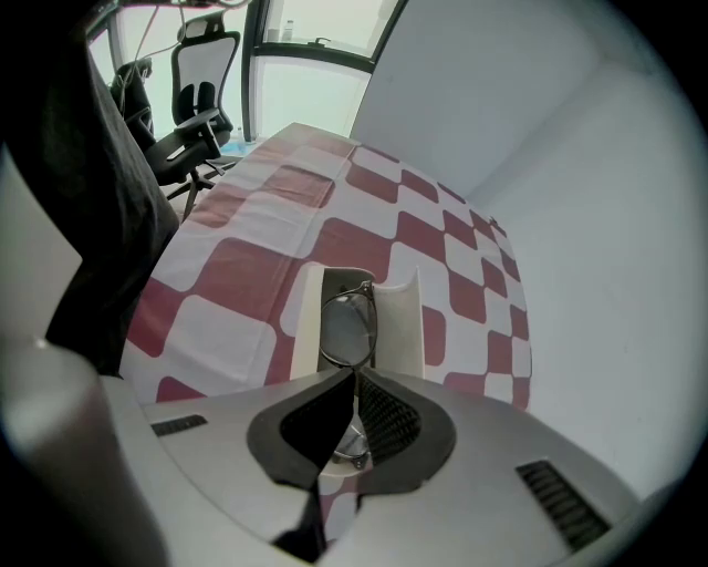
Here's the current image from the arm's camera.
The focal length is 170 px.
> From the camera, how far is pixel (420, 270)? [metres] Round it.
About 0.20 m.
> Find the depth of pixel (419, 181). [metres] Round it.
About 0.29 m.
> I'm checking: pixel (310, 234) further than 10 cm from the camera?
Yes.
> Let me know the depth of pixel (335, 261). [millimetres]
About 170 mm.
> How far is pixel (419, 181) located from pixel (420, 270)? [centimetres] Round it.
About 21 cm.
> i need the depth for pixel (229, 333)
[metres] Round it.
About 0.12 m.
